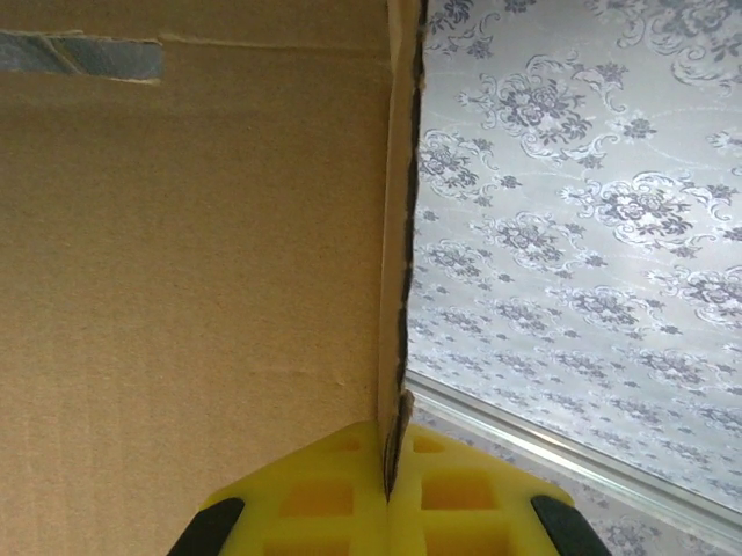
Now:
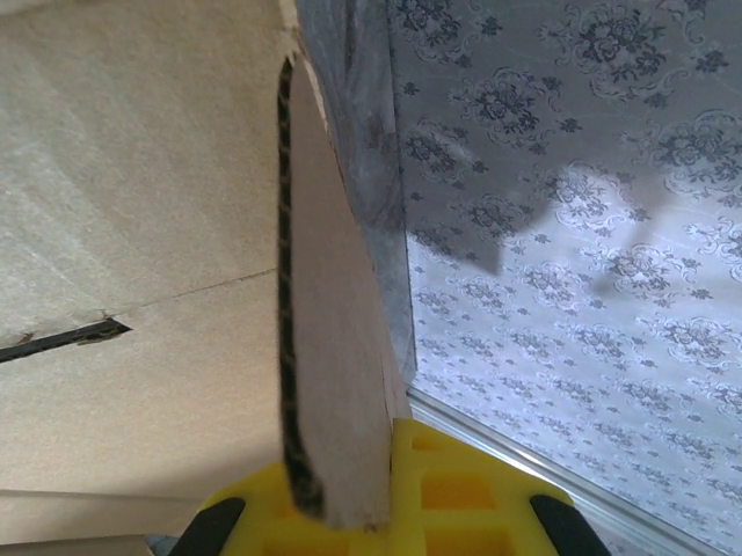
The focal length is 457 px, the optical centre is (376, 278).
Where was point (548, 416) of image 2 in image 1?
[557, 393]
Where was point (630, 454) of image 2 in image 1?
[657, 431]
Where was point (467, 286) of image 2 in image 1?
[434, 253]
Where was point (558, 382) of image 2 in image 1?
[561, 357]
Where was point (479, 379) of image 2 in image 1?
[472, 357]
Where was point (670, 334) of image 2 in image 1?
[697, 291]
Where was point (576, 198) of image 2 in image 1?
[546, 117]
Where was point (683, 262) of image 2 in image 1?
[710, 191]
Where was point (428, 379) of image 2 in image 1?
[419, 359]
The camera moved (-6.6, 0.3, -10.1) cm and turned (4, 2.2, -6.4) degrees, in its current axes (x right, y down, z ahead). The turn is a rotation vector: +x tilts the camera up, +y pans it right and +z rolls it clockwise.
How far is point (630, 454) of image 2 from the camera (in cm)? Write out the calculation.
Match in image 1: (657, 431)
Lens distortion: small
With the camera's turn undone = (657, 431) rotated by (-4, -2.2, 6.4) degrees = (620, 493)
Disparity in y = 493 - 454 = 39 px
Pixels from centre = 493 - 278 = 215 px
Depth = (focal length · move down - pixels from centre · move ahead) / disparity = (457 · 0.3 - 215 · (-10.1)) / 39 = (137.1 - (-2171.5)) / 39 = 2308.6 / 39 = 59.2 cm
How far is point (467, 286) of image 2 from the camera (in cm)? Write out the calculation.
Match in image 1: (434, 253)
Lens distortion: small
With the camera's turn undone = (434, 253) rotated by (-4, -2.2, 6.4) degrees = (417, 291)
Disparity in x = 417 - 467 = -50 px
Pixels from centre = 417 - 376 = 41 px
Depth = (focal length · move right - pixels from centre · move ahead) / disparity = (457 · (-6.6) - 41 · (-10.1)) / (-50) = (-3016.2 - (-414.1)) / (-50) = -2602.1 / (-50) = 52.0 cm
